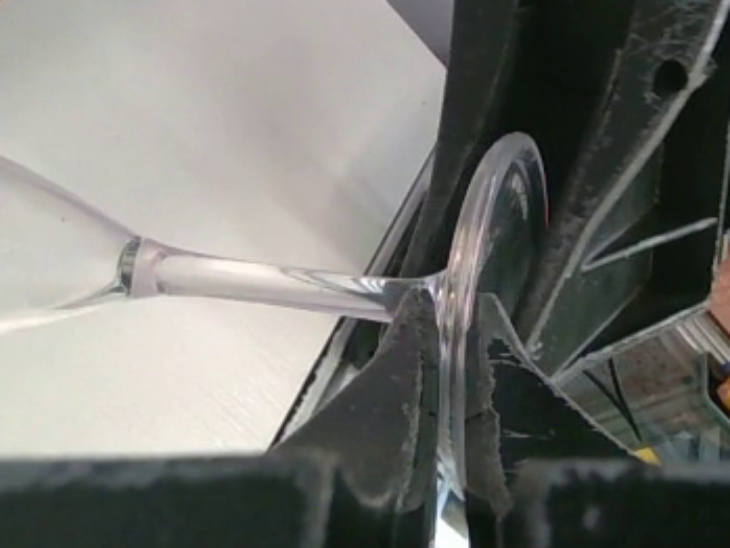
Q: How far into the scene is the point at 160,130, counting from the camera? Give it in meters.
A: 0.524 m
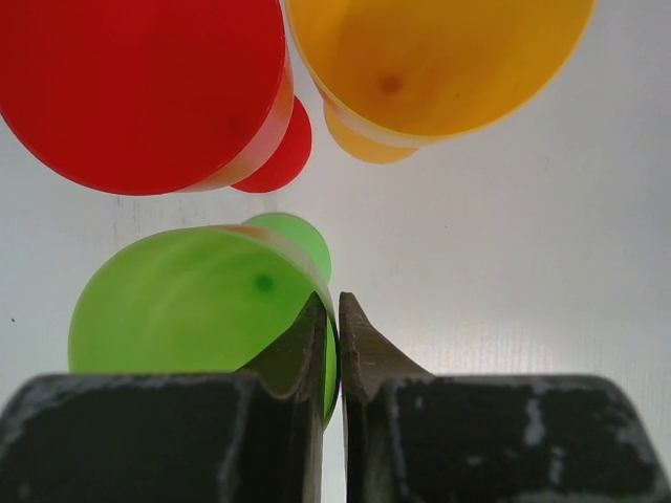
Q: How far into the scene is the point at 382,349, counting from the camera? Give it in meters.
A: 0.092 m
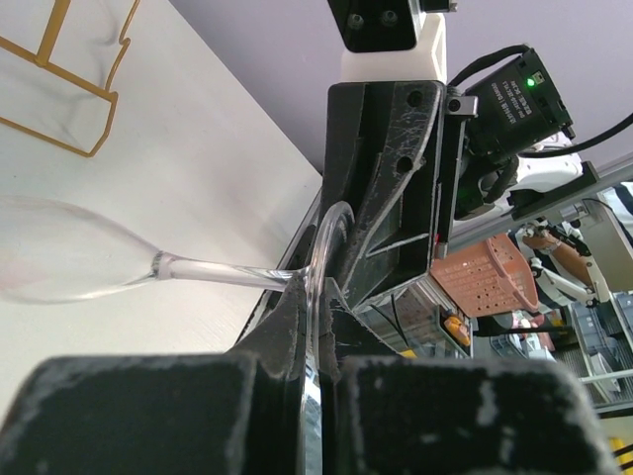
Q: How far into the scene is the point at 246,253, counting from the camera? Give it in meters.
A: 0.560 m
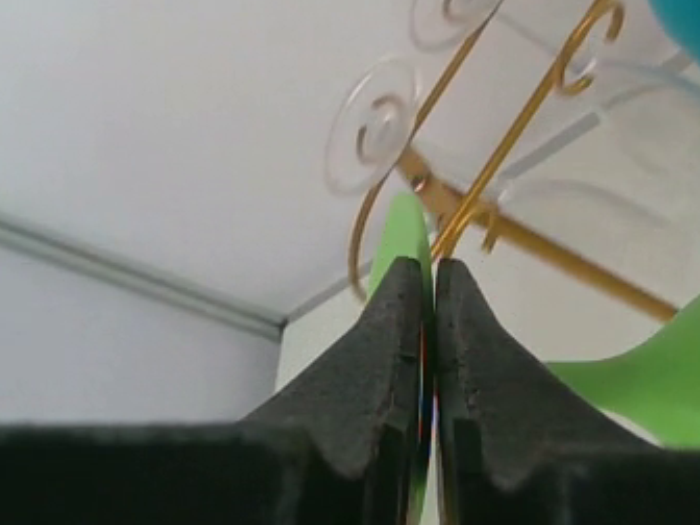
Q: How far into the scene is the point at 205,92, counting from the camera? Give it in meters.
A: 0.818 m
